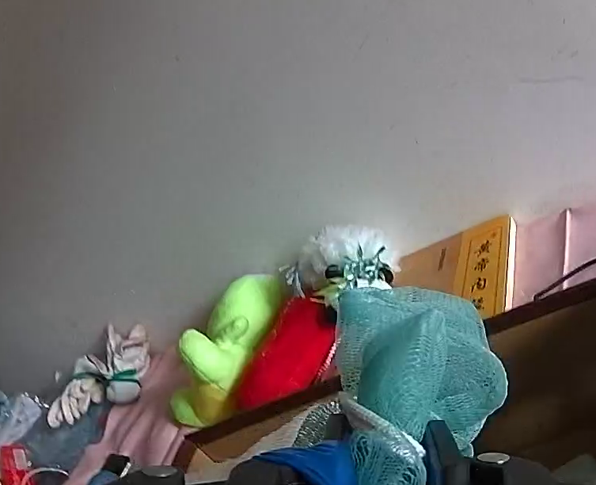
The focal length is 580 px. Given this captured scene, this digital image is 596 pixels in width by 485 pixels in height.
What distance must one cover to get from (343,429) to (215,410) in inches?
19.80

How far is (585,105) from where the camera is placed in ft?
1.536

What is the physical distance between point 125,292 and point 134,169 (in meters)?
0.207

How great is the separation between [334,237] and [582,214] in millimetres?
239

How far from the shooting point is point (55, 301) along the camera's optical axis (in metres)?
0.878

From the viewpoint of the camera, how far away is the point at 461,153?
537 millimetres

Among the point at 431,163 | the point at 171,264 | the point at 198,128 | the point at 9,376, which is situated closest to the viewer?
the point at 431,163

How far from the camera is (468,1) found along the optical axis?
1.502 feet

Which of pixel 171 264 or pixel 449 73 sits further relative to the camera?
pixel 171 264

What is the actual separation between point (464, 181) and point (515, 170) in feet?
0.169

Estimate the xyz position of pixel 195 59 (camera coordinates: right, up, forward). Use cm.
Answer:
(-10.8, 18.4, 57.5)

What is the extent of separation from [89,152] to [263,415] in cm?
45.2

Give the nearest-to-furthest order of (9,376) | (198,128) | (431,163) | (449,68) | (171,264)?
1. (449,68)
2. (431,163)
3. (198,128)
4. (171,264)
5. (9,376)

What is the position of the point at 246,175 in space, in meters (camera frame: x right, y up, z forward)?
(-0.056, 0.072, 0.632)

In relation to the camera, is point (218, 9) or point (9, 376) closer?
point (218, 9)

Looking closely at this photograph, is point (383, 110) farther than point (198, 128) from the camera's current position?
No

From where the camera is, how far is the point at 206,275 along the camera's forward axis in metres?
0.735

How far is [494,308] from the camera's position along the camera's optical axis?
0.454 metres

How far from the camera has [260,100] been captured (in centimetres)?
57.7

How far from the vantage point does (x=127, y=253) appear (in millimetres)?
761

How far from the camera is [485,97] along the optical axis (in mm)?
500

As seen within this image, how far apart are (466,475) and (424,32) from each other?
461mm

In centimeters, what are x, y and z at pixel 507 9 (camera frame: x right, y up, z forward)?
(17.0, 20.0, 44.9)
